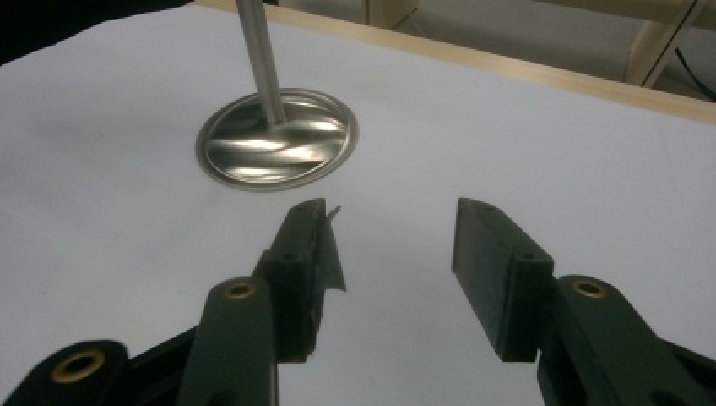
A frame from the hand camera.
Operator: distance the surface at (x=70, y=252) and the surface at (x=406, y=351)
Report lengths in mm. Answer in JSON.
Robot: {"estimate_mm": 244}
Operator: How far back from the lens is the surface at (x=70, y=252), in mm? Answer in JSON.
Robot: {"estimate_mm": 261}
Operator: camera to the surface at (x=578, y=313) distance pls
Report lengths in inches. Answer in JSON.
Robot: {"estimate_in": 2.4}
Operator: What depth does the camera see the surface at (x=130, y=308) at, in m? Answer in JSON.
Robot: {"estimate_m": 0.231}
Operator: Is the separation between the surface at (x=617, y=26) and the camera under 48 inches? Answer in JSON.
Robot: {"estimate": false}
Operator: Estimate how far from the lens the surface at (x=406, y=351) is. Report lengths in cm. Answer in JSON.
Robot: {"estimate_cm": 20.7}
